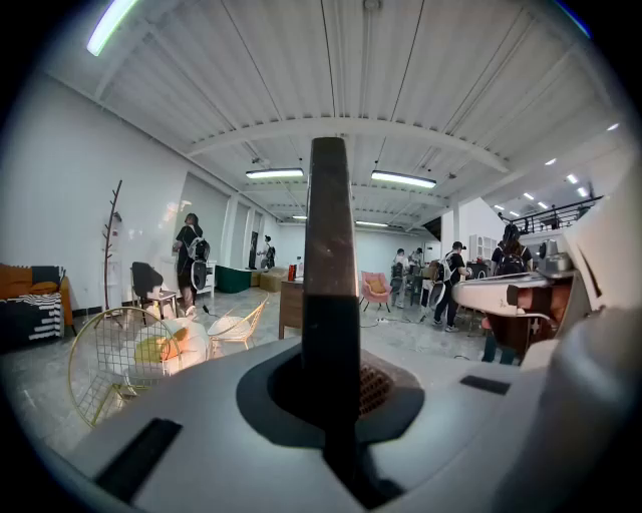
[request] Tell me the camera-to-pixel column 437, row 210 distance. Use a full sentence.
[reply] The range from the camera to pixel column 437, row 210 is 355 centimeters.
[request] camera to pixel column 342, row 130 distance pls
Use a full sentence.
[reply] In this image, the depth of pixel column 342, row 130 is roughly 159 centimeters.
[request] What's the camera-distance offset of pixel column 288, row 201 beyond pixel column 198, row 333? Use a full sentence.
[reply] Taking pixel column 198, row 333 as the reference, pixel column 288, row 201 is farther away by 365 centimeters.
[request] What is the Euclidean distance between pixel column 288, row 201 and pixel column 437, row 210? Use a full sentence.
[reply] Between pixel column 288, row 201 and pixel column 437, row 210, the distance is 450 centimeters.
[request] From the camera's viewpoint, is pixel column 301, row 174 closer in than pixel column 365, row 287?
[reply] yes
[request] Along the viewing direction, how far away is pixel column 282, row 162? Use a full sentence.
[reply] The camera is separated from pixel column 282, row 162 by 278 centimeters.
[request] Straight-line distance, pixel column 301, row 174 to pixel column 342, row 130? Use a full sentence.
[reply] The vector from pixel column 301, row 174 to pixel column 342, row 130 has a length of 118 centimeters.
